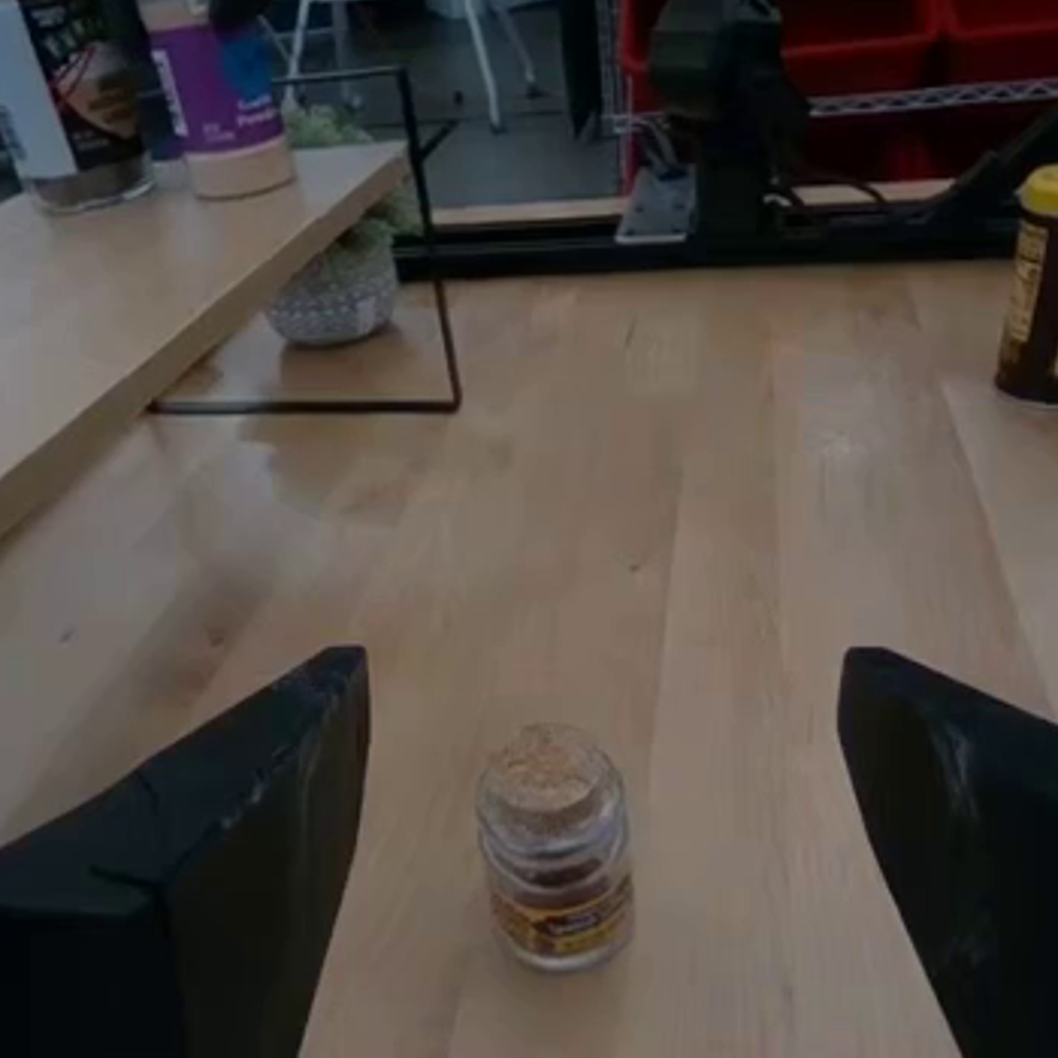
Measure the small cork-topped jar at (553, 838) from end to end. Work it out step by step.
Actual size ≈ 6.6 cm
Edge pixels: (546, 725), (563, 970)
Size in pixels = √((563 - 546)² + (970 - 725)²) = 246 px
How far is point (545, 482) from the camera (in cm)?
47.1
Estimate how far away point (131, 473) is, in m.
0.529
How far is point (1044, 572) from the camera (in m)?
0.375
